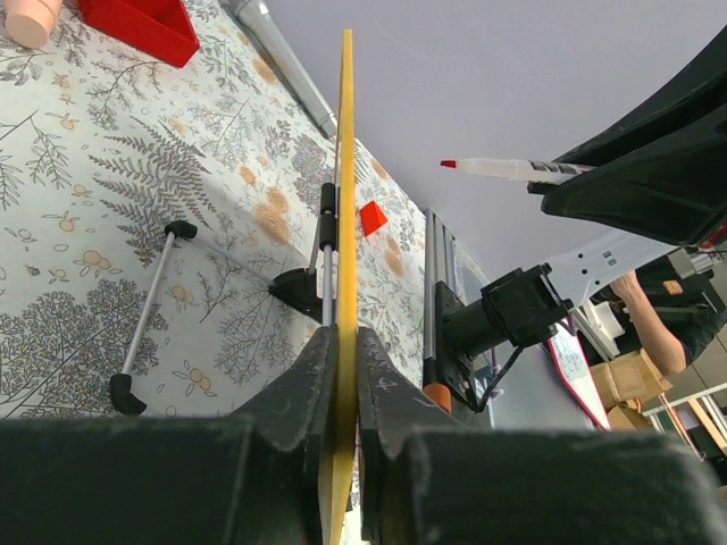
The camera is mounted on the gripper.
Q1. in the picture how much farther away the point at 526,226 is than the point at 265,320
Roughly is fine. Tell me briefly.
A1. It's 52 centimeters farther away.

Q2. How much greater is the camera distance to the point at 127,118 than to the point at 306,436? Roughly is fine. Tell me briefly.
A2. 31 centimeters.

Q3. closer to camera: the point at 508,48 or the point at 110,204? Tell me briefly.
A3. Going with the point at 110,204.

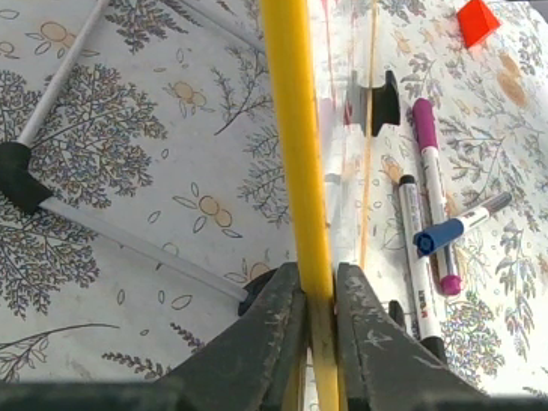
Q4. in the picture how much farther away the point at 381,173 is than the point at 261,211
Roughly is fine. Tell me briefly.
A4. It's 7 centimeters farther away.

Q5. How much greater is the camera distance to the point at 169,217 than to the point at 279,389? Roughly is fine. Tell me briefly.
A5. 18 centimeters.

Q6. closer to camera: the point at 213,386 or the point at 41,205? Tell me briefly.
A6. Going with the point at 213,386.

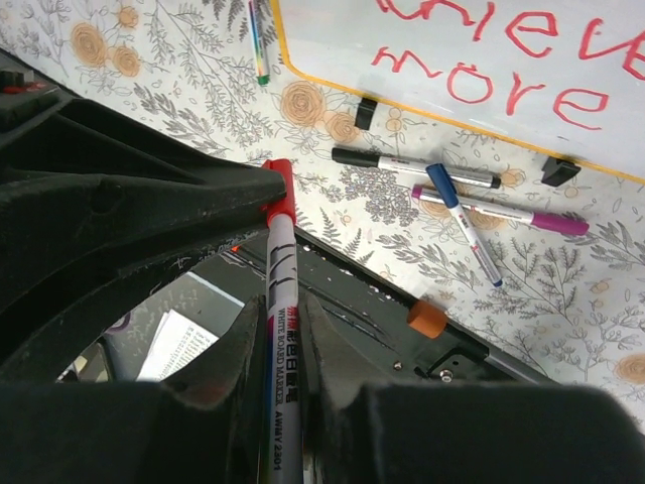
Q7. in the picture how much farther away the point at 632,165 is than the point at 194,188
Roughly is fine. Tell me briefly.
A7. It's 18 centimeters farther away.

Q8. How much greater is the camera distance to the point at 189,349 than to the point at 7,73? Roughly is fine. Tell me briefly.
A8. 48 centimeters.

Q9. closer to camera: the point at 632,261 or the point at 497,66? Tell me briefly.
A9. Going with the point at 497,66.

